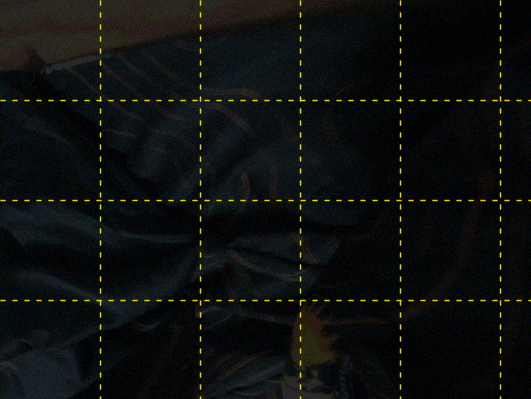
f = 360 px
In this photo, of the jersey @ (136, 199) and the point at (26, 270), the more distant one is the point at (26, 270).
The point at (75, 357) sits 208 mm from the camera.
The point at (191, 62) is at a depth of 149 mm.
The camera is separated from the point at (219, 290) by 171 mm.
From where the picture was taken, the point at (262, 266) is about 160 mm away.
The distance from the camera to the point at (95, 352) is 204 mm.
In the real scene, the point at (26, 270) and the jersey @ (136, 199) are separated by 102 mm, point to point.
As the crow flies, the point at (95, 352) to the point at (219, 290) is 93 mm.
